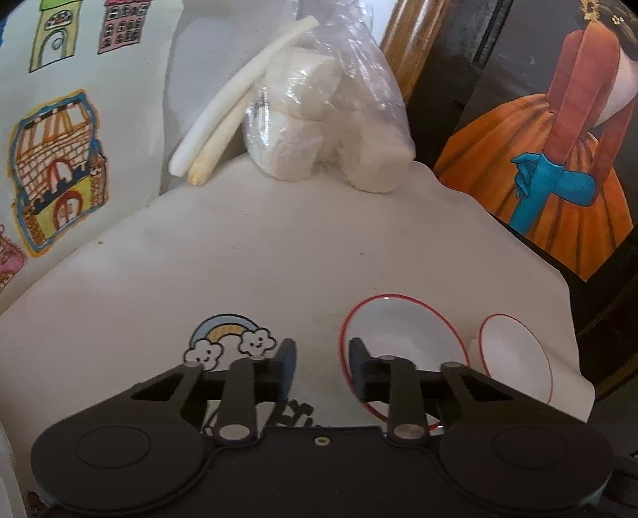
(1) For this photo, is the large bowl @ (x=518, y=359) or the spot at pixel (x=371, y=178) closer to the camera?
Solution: the large bowl @ (x=518, y=359)
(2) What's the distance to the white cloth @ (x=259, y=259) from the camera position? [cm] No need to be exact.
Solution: 23 centimeters
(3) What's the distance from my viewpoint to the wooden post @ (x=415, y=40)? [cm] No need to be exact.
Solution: 34 centimeters
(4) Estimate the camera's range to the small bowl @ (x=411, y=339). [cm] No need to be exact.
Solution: 19 centimeters
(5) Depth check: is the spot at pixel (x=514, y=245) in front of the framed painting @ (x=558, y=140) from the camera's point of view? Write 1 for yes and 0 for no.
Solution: 1
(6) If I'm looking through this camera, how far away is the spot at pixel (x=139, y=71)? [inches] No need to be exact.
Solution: 6 inches
